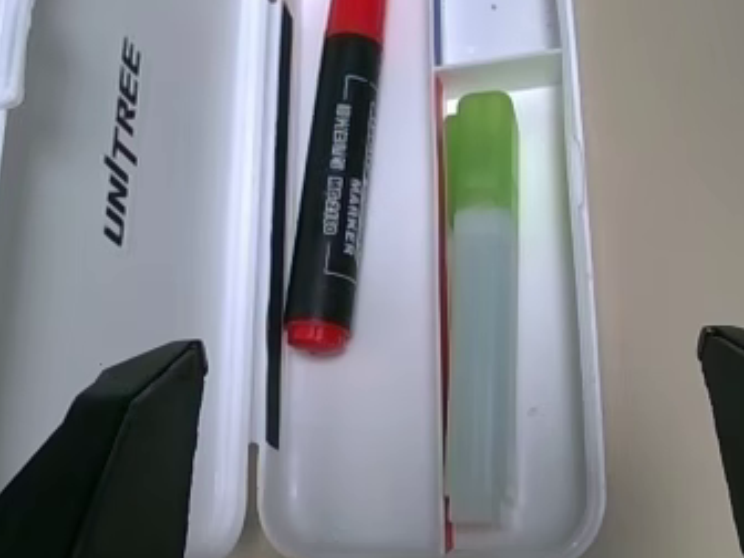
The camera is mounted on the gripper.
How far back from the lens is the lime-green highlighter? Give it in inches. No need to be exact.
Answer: 8
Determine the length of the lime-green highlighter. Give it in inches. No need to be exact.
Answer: 4
